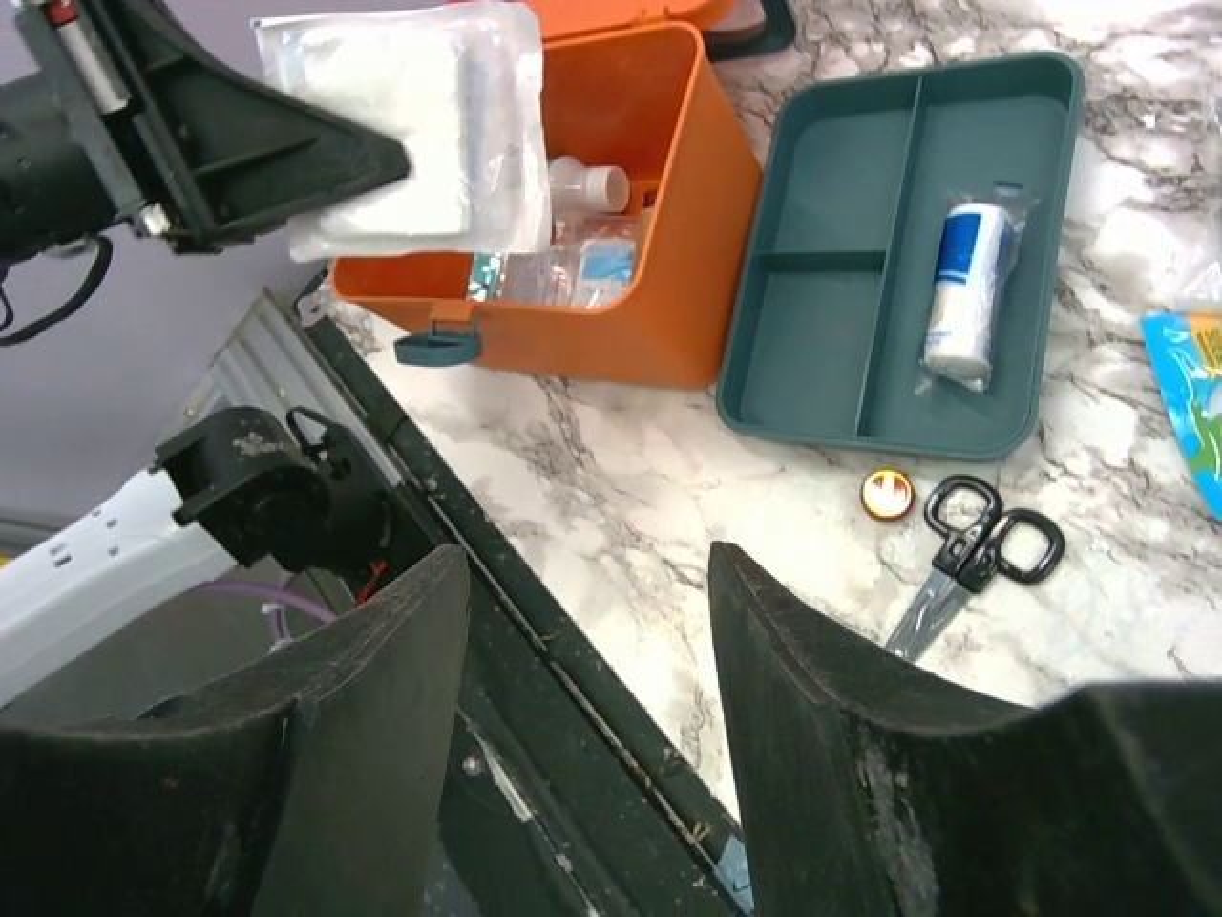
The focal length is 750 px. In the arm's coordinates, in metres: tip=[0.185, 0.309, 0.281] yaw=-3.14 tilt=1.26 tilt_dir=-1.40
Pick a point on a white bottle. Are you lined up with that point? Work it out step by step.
White bottle: at (587, 190)
Going straight down, the gripper lands at: (855, 661)
Offset right in the image ≈ -0.126 m
Offset up in the image ≈ 0.297 m
Image right, in the arm's axes = (cos(yaw), sin(yaw)) = (cos(-3.14), sin(-3.14)) = (-1.000, -0.002)
Image up, in the arm's axes = (-sin(yaw), cos(yaw)) = (0.002, -1.000)
Move = offset right * image right + offset up * image up = -0.126 * (-1.000, -0.002) + 0.297 * (0.002, -1.000) = (0.127, -0.297) m
Goal = tip + move = (0.185, 0.309) + (0.127, -0.297) = (0.312, 0.012) m
Length of the move = sqrt(0.127^2 + (-0.297)^2) = 0.323 m
Lined up (within 0.02 m)? 0.323 >= 0.02, so no
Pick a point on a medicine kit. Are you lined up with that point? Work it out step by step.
Medicine kit: at (634, 96)
Going straight down, the gripper lands at: (855, 661)
Offset right in the image ≈ -0.068 m
Offset up in the image ≈ 0.305 m
Image right, in the arm's axes = (cos(yaw), sin(yaw)) = (cos(-3.14), sin(-3.14)) = (-1.000, -0.002)
Image up, in the arm's axes = (-sin(yaw), cos(yaw)) = (0.002, -1.000)
Move = offset right * image right + offset up * image up = -0.068 * (-1.000, -0.002) + 0.305 * (0.002, -1.000) = (0.069, -0.305) m
Goal = tip + move = (0.185, 0.309) + (0.069, -0.305) = (0.254, 0.004) m
Length of the move = sqrt(0.069^2 + (-0.305)^2) = 0.313 m
Lined up (within 0.02 m)? 0.313 >= 0.02, so no
